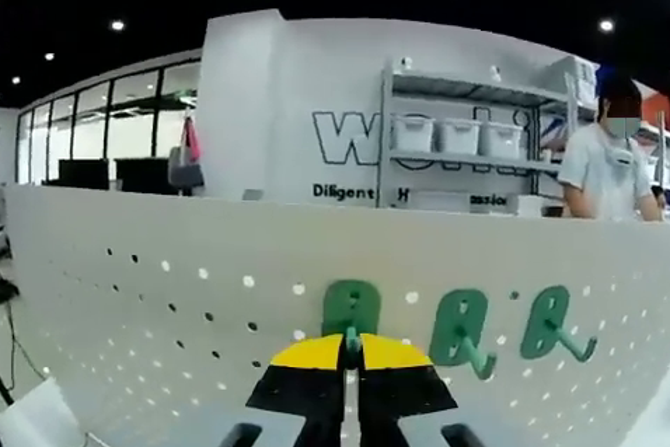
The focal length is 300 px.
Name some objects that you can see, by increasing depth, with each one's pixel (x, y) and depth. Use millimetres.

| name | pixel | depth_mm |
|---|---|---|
| white storage bin | [498, 140] | 1871 |
| white storage bin | [572, 74] | 1879 |
| white storage bin | [456, 136] | 1919 |
| white storage bin | [411, 132] | 1962 |
| metal shelving unit | [538, 101] | 2035 |
| white storage bin | [517, 205] | 2068 |
| white storage bin | [435, 201] | 2074 |
| black computer monitor | [140, 175] | 2856 |

